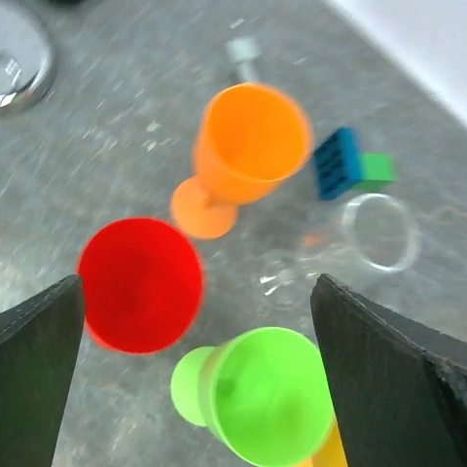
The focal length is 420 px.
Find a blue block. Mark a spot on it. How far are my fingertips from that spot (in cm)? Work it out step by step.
Where the fingertips would meet: at (197, 282), depth ≈ 15.0 cm
Blue block: at (337, 158), depth ≈ 47.1 cm
Forward = object depth - fingertip depth = 47.1 - 15.0 = 32.1 cm
Right of the fingertips ≈ 15.3 cm
Down from the fingertips ≈ -10.3 cm
Total distance = √(forward² + right² + down²) = √(32.1² + 15.3² + (-10.3)²) = 37.0 cm
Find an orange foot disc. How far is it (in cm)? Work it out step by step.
Location: (205, 219)
Edge pixels: (173, 194), (227, 231)
Apparent span = √((227 - 173)² + (231 - 194)²) = 65 px
Actual span ≈ 7.2 cm
Distance = focal length · actual span / apparent span = 420 · 7.2 / 65 = 46.5 cm
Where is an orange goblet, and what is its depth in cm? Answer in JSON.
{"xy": [254, 145], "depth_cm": 37.6}
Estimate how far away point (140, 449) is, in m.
0.382
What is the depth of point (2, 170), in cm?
42.8
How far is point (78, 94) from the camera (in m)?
0.473
